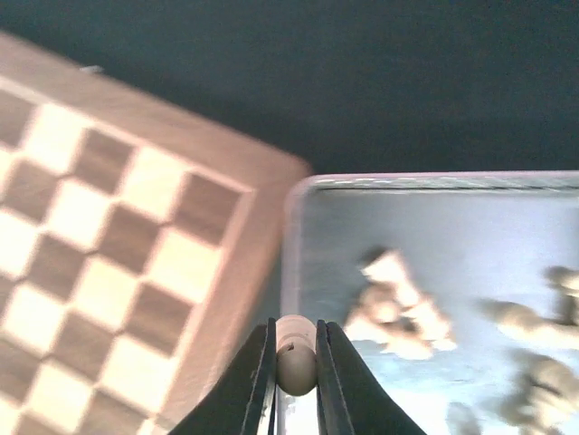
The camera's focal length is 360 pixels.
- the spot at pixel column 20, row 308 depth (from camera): 18 cm
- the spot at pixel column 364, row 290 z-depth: 19 cm
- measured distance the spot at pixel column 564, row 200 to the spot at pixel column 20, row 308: 29 cm
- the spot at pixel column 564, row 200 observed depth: 18 cm
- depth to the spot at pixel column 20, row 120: 19 cm
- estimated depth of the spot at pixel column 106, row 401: 18 cm
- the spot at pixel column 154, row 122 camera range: 18 cm
